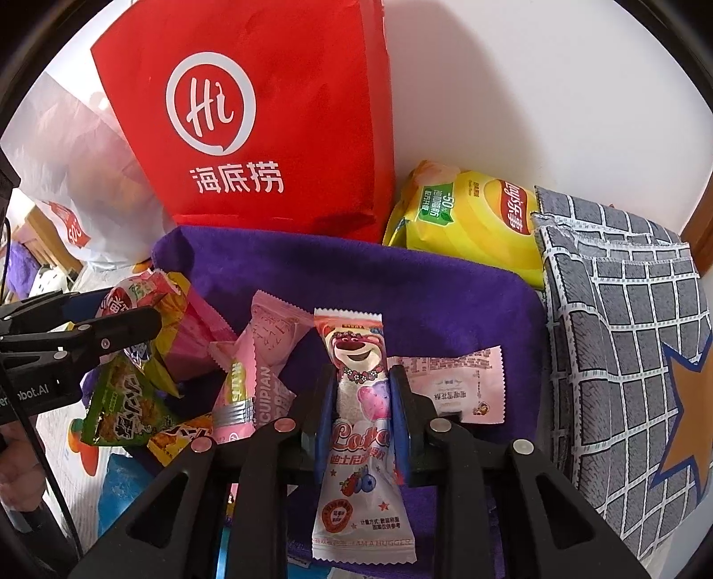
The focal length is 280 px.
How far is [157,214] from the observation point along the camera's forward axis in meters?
0.241

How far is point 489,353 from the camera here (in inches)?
6.48

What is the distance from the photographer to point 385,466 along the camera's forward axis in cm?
8.8

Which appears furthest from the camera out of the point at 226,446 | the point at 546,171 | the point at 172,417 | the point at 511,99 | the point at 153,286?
the point at 546,171

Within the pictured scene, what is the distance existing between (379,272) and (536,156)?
0.695 ft

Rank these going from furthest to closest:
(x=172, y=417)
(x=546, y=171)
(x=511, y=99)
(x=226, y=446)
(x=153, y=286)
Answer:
(x=546, y=171) > (x=511, y=99) > (x=172, y=417) > (x=153, y=286) > (x=226, y=446)

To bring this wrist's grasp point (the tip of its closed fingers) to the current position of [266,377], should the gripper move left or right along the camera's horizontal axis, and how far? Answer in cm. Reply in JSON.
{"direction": "left", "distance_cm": 4.0}

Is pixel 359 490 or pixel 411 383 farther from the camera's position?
pixel 411 383

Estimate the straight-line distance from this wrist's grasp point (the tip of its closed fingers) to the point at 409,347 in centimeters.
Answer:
6.5

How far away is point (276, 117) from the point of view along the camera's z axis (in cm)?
13.1

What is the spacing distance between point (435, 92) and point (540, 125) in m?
0.109

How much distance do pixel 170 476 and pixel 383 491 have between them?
7.1cm

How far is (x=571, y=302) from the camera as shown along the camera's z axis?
13.2 centimetres

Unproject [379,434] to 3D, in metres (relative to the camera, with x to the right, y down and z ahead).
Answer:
(0.007, 0.050, 0.095)

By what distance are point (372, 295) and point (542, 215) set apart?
149 millimetres

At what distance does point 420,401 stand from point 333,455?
3.8 centimetres

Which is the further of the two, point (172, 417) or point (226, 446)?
point (172, 417)

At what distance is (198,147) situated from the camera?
0.511 ft

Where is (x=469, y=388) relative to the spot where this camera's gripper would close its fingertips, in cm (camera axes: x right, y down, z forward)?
(6.4, 1.5, 2.2)

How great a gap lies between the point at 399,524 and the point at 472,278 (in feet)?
0.529

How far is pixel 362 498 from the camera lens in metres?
0.081

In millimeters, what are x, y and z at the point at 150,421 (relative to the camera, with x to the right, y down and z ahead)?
(-144, 81, 133)

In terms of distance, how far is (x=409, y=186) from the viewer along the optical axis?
8.90 inches

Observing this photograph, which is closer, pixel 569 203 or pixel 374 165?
pixel 374 165

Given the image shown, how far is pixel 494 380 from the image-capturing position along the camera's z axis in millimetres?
152

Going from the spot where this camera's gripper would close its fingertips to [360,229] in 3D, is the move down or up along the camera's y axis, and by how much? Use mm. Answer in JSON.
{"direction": "up", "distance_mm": 91}

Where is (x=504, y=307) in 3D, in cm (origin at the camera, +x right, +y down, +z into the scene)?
(10.0, 0.3, 17.3)
